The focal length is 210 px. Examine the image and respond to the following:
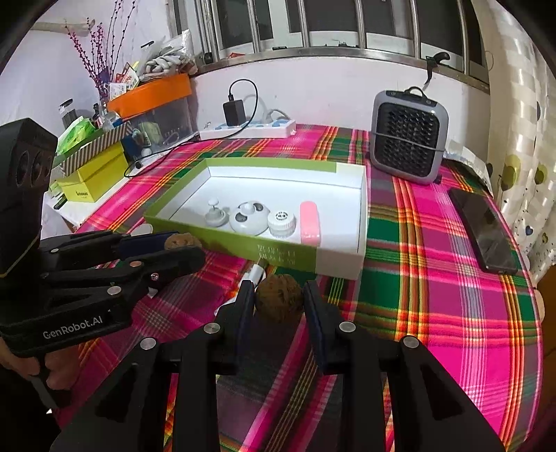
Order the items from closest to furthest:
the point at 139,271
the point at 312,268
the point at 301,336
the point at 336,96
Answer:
the point at 139,271, the point at 301,336, the point at 312,268, the point at 336,96

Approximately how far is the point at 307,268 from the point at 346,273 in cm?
3.4

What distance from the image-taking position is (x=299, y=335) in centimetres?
14.6

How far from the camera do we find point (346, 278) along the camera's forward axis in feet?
0.571

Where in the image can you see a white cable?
(255, 273)

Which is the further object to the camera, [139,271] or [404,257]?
[404,257]

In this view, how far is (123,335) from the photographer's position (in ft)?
0.488

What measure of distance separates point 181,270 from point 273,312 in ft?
0.208

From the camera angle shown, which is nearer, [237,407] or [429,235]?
[237,407]

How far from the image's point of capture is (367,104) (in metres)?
0.423

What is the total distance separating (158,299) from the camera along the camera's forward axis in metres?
0.179

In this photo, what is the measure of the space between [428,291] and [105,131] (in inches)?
30.89

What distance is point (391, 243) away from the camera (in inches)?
7.79

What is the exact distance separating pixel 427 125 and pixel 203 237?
31.3cm

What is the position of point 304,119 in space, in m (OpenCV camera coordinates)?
(0.077, -0.307, 0.517)

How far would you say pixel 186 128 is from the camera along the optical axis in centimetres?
59.2

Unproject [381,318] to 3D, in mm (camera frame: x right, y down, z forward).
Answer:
(82, 67, 145)

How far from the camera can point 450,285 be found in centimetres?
14.9
